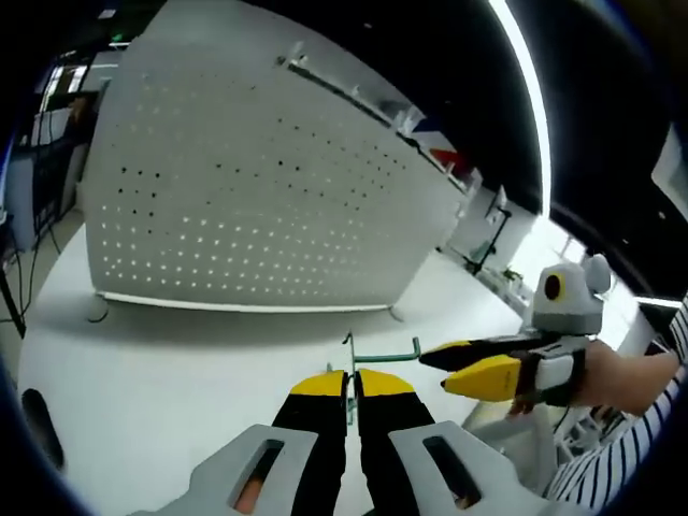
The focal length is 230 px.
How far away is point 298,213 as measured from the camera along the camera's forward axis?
328 mm

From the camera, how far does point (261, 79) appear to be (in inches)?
7.39

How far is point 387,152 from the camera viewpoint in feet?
1.110

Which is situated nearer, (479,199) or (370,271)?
(370,271)

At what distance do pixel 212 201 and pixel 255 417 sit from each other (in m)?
0.279

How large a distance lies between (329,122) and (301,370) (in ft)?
1.199

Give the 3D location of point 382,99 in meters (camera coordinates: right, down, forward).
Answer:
(0.506, -2.353, 2.642)

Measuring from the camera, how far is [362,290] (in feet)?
1.719

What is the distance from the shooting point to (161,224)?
222 millimetres

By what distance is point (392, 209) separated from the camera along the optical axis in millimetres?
421

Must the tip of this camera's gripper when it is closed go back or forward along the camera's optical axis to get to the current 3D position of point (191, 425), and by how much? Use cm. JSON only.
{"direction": "forward", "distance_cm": 4.0}

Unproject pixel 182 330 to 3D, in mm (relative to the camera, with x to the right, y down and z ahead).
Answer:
(-247, 101, 267)

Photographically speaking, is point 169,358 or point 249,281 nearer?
point 169,358

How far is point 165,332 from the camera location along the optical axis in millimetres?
244

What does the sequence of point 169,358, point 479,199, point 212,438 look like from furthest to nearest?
point 479,199
point 169,358
point 212,438

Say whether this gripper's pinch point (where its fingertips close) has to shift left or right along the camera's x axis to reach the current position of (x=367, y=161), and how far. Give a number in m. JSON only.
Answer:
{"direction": "right", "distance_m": 0.034}

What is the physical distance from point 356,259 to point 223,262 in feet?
0.820

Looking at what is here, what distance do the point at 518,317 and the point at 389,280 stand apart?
61.75 inches

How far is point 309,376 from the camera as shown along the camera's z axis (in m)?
0.320

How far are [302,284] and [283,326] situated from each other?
3.36 inches

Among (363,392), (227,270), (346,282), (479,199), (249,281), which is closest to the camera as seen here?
(363,392)

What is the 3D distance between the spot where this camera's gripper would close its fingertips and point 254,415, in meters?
0.204

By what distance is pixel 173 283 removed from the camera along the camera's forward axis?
0.273 meters

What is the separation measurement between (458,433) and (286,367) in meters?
0.317

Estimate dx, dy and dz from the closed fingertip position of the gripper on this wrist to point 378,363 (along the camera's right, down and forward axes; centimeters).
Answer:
(6.5, 14.6, 28.9)

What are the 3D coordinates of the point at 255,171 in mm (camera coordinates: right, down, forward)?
(-117, -117, 258)

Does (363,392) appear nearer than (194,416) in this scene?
Yes
